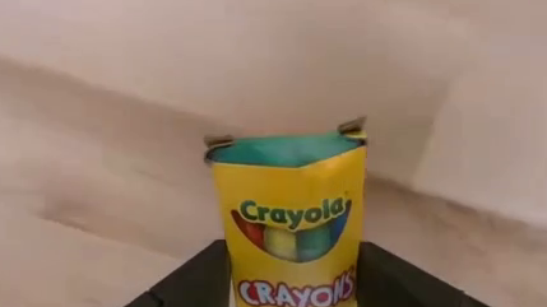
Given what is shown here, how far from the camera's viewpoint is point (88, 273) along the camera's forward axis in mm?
142

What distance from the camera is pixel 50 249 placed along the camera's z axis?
0.462 ft

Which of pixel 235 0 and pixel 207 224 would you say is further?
pixel 207 224

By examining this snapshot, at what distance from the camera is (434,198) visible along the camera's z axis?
0.119 m

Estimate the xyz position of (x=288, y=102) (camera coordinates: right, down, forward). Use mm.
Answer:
(4, -14, 116)

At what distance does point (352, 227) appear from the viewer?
97mm

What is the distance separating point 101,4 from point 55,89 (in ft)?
0.097

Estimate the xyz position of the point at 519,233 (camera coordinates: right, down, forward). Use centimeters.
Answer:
(7.1, 2.3, 11.9)

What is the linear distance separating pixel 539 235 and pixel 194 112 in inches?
4.17

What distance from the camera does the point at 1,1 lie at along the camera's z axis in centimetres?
11.6

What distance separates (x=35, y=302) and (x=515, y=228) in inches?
6.58

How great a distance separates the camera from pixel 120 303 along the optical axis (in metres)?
0.145

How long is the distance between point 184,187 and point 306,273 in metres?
0.052

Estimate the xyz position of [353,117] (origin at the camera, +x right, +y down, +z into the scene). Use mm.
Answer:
(22, -10, 115)

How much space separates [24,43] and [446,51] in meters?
0.116

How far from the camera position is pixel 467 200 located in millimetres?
119

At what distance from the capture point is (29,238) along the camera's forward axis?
140mm

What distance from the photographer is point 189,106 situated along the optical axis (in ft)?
0.392

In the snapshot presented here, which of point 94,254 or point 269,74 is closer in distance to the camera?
point 269,74

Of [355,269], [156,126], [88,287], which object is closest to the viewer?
[355,269]

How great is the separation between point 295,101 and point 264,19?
2.3 centimetres

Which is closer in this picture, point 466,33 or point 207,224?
point 466,33

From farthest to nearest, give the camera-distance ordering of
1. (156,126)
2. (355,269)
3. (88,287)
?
1. (88,287)
2. (156,126)
3. (355,269)
